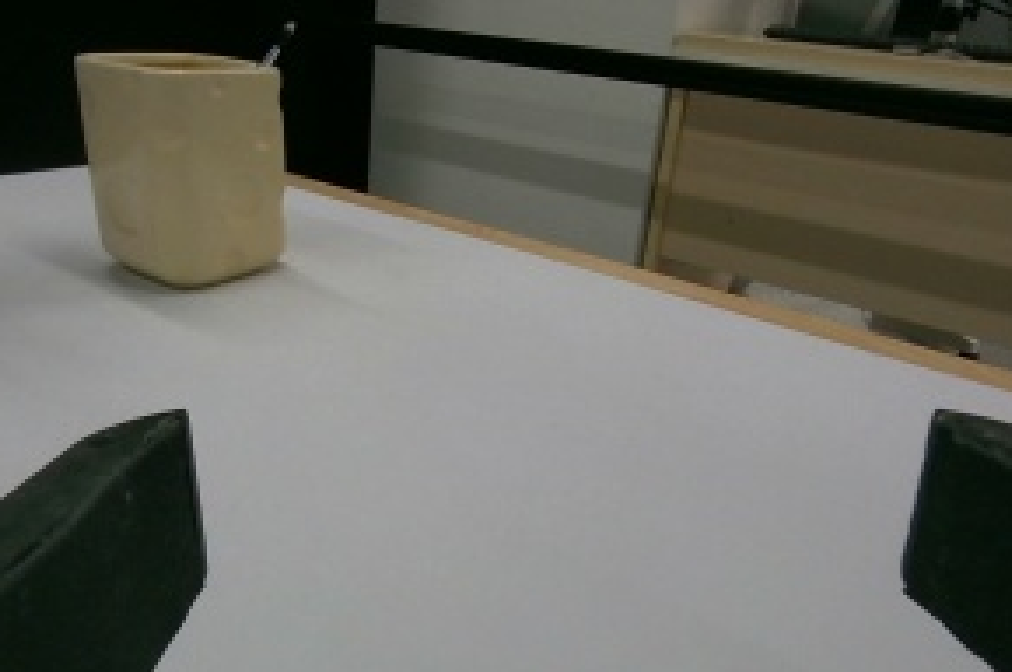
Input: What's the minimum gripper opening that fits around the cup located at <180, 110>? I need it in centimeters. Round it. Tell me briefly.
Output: The cup located at <180, 110> is roughly 10 centimeters across.
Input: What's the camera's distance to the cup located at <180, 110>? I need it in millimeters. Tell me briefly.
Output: The z-distance from the camera to the cup located at <180, 110> is 361 millimeters.
